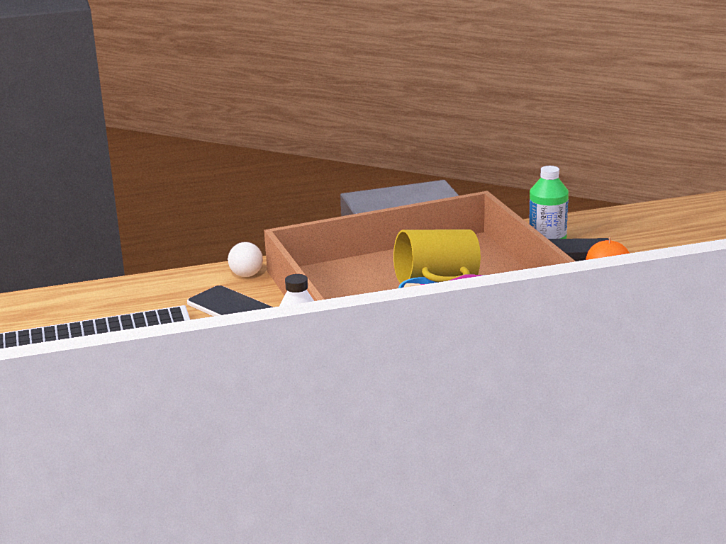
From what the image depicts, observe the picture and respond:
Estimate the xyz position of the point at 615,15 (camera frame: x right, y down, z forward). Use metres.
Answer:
(0.875, -0.893, 4.420)

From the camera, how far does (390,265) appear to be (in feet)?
6.889

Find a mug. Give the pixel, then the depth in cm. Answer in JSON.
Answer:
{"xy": [436, 254], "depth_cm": 187.9}

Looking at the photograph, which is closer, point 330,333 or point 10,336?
point 330,333

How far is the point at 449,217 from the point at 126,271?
234.1 cm

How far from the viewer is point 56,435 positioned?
1106mm

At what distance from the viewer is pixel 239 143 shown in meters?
5.383

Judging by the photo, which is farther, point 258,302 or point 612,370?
point 258,302

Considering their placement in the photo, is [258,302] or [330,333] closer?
[330,333]

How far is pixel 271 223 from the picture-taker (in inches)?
182.64

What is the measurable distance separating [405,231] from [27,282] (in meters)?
1.306

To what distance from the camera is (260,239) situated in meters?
4.517

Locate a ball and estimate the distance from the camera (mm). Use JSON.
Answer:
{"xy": [245, 259], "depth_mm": 2052}

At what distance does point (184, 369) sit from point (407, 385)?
0.210 m

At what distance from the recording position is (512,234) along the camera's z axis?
6.894ft

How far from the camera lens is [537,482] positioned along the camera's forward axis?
4.166ft

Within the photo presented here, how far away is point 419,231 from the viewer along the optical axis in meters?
1.899

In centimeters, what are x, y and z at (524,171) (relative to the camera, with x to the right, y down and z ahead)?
(61.2, -38.0, 482.6)

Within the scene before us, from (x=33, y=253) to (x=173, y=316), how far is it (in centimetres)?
105.5
